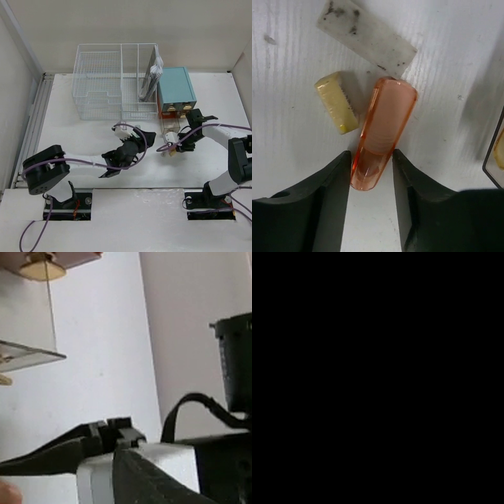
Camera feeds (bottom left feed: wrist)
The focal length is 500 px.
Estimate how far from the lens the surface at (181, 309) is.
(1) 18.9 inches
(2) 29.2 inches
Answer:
(2) 29.2 inches
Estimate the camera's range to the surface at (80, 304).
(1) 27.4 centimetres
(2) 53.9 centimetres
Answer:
(2) 53.9 centimetres
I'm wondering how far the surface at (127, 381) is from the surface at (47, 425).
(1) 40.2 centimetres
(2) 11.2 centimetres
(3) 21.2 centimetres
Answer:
(3) 21.2 centimetres
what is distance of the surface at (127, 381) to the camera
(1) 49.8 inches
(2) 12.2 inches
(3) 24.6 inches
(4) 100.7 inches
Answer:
(3) 24.6 inches
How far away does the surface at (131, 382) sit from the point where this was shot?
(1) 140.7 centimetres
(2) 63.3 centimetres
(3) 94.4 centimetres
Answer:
(2) 63.3 centimetres
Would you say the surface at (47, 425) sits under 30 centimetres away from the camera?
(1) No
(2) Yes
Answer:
(1) No
